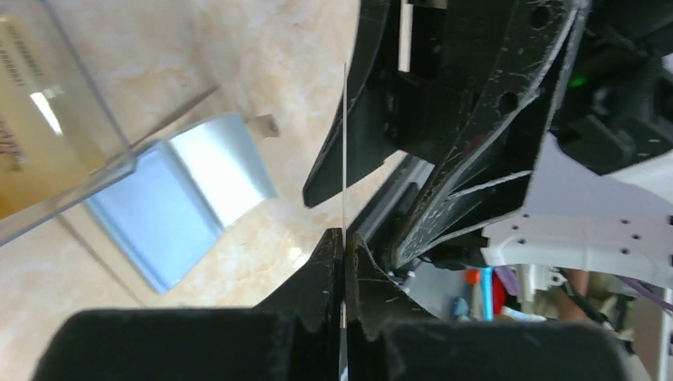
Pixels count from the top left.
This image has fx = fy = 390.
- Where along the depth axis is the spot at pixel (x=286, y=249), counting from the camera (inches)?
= 16.4
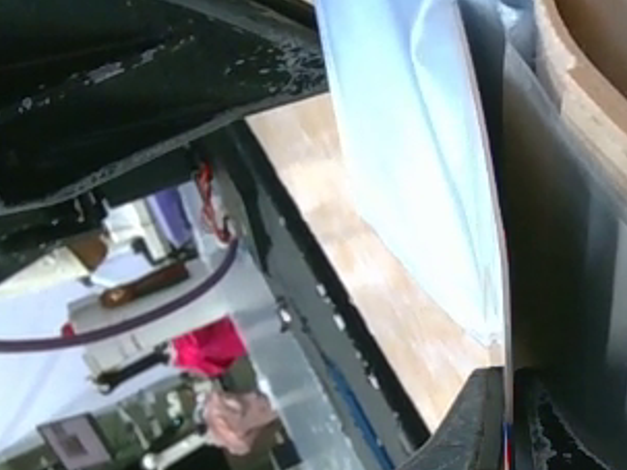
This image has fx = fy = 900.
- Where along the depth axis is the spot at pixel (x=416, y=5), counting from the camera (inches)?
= 6.0
